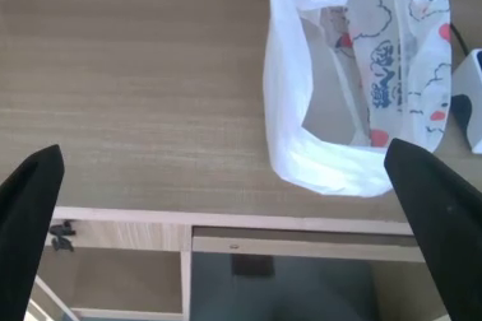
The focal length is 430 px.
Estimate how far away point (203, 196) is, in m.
0.46
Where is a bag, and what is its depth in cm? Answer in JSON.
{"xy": [357, 46], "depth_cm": 56.2}
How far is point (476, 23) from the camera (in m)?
0.63
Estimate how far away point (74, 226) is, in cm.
51.3
